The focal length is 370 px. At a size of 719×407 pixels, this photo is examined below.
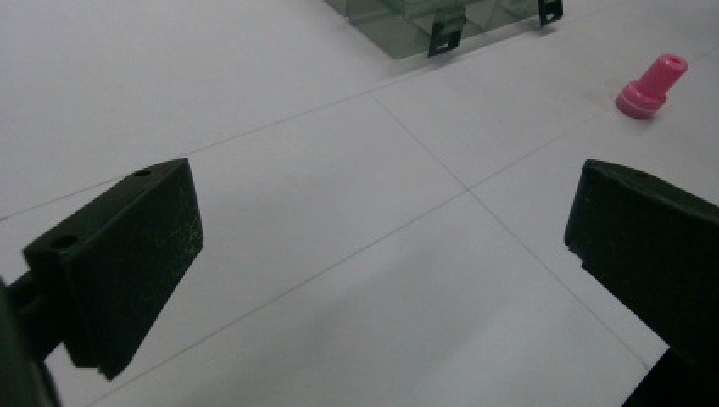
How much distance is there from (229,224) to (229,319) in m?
0.044

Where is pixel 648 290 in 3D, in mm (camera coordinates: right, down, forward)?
(55, 17, 69)

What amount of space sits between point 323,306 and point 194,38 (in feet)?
0.689

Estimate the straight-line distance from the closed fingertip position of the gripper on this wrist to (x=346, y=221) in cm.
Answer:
7.2

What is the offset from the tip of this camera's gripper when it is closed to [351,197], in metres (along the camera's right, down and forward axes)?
(-0.009, 0.002, 0.079)

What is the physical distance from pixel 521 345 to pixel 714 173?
0.193 meters

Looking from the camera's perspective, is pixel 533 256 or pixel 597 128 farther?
pixel 597 128

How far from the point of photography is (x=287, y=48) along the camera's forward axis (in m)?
0.257

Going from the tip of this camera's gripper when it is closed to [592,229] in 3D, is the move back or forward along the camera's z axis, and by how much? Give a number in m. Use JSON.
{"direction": "back", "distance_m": 0.026}

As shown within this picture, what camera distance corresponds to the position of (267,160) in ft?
0.637

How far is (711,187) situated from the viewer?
8.79 inches

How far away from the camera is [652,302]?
0.069 m

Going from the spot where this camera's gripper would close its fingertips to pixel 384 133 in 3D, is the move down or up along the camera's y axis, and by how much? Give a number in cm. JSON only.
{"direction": "up", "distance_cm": 3.7}

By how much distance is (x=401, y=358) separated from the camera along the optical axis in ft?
0.469

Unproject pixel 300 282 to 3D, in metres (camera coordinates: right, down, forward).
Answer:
(-0.025, 0.033, 0.157)

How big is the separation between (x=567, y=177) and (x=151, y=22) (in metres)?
0.292

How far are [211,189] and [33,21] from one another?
190mm

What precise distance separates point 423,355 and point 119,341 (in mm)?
112

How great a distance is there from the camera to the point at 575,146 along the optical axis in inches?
9.10

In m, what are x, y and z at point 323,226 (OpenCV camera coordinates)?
(-0.017, 0.011, 0.174)

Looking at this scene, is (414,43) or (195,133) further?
(414,43)

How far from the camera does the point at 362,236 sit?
173 millimetres

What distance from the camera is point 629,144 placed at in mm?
239

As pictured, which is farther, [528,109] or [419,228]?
[528,109]

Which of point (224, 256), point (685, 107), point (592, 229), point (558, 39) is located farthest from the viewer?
point (558, 39)

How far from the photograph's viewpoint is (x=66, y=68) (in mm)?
217

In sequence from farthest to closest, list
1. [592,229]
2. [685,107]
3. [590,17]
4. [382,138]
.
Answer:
[590,17], [685,107], [382,138], [592,229]
